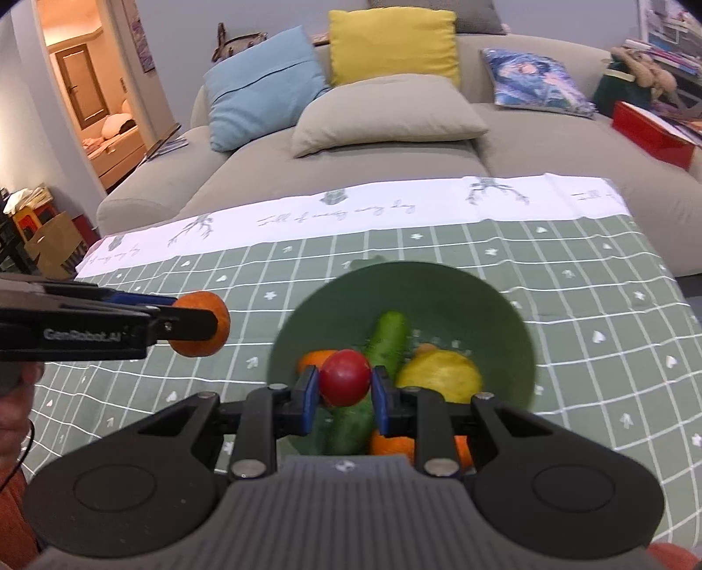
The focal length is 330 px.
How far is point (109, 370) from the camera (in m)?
0.37
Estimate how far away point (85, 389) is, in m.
0.35
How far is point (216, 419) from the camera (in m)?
0.08
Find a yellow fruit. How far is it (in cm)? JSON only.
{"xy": [441, 374], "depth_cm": 22.7}
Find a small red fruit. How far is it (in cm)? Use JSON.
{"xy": [345, 376], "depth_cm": 14.0}
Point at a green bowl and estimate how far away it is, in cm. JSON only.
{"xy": [438, 289], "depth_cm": 28.8}
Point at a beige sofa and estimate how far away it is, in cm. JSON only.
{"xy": [395, 166], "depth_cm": 61.8}
